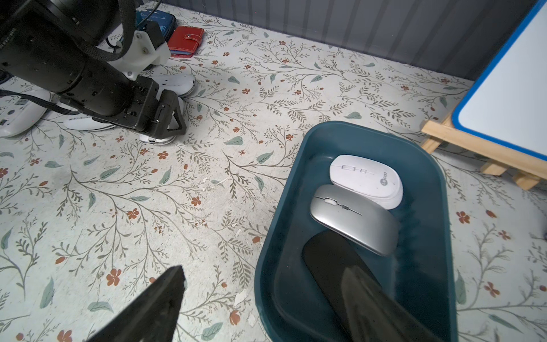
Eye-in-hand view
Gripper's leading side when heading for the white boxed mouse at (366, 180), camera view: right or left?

Right

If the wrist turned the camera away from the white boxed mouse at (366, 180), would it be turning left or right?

Left

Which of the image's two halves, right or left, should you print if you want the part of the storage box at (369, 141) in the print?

Right

